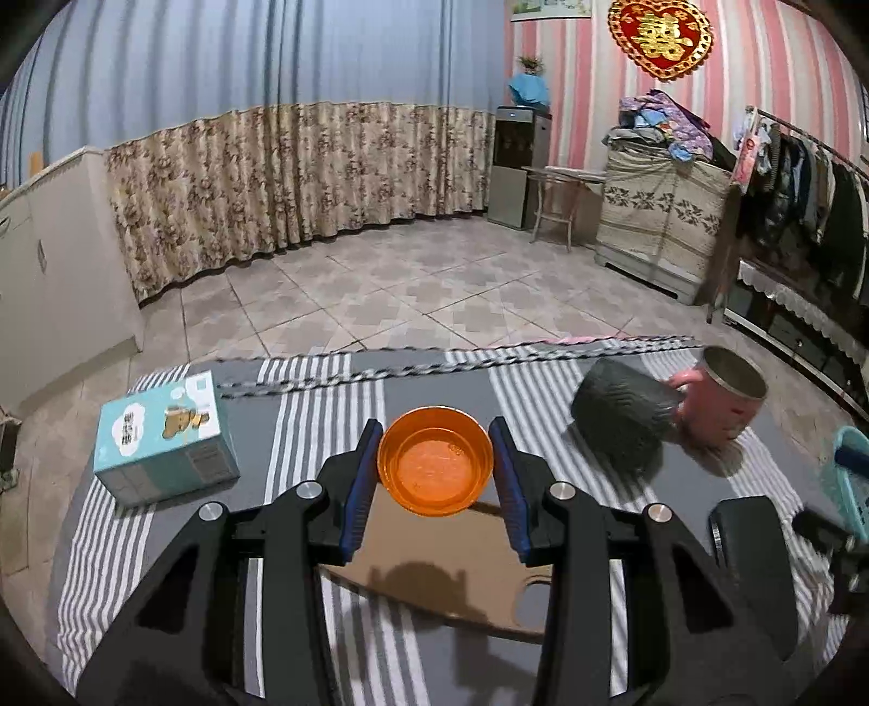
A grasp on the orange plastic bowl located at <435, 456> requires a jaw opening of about 0.037 m.
